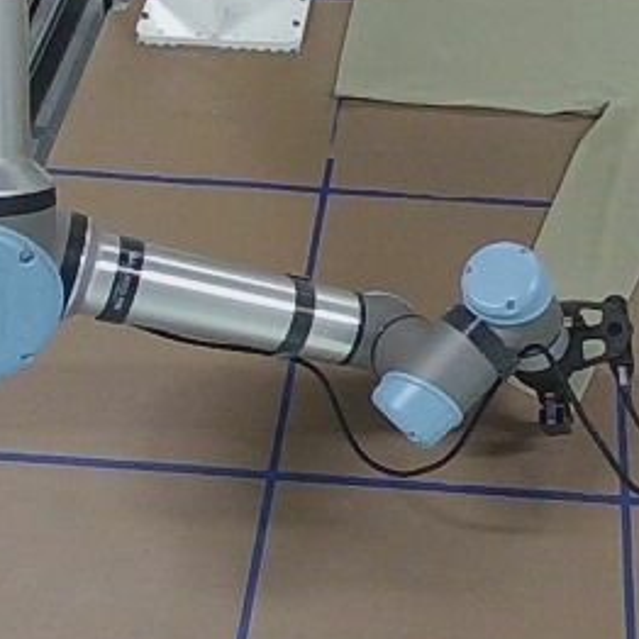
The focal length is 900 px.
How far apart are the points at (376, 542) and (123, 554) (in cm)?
27.4
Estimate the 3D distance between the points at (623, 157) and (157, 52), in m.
0.734
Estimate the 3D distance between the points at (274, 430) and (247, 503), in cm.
8.8
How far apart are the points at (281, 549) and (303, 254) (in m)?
0.380
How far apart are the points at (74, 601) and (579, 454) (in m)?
0.566
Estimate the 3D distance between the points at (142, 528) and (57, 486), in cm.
11.4
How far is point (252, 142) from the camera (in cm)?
129.9
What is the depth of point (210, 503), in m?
1.004
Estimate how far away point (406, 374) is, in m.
0.792
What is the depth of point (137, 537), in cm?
98.3
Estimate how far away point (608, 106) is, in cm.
132.0
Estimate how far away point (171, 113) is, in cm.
133.8
